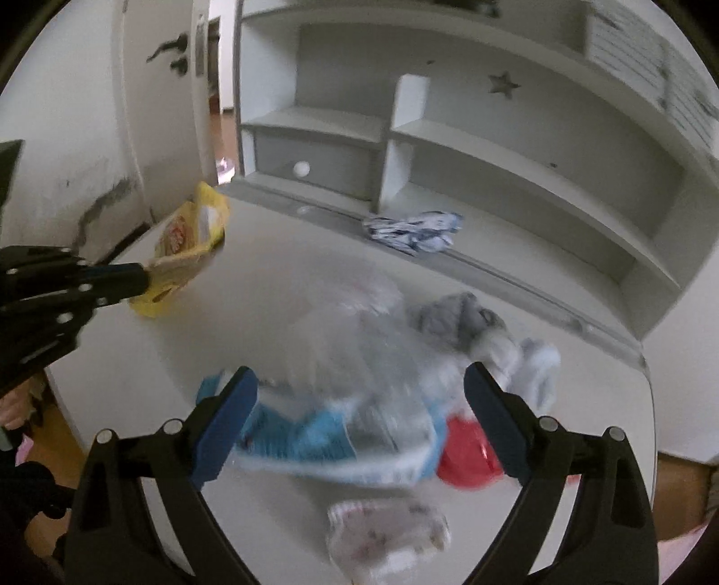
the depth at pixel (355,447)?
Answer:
131 millimeters
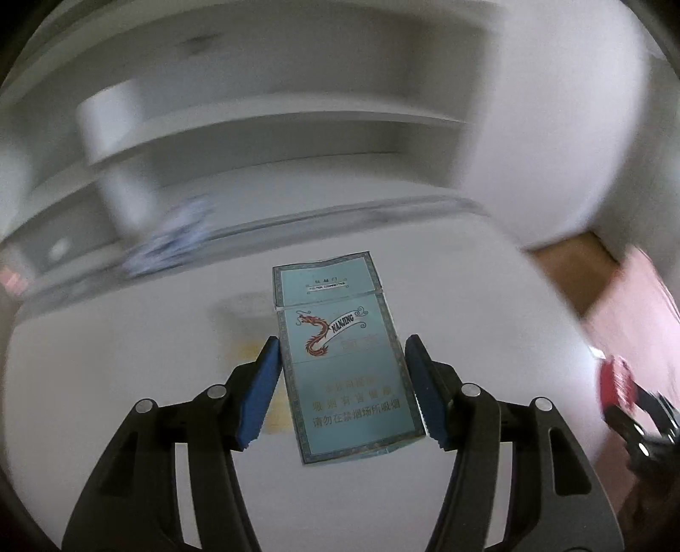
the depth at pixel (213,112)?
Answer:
222 millimeters
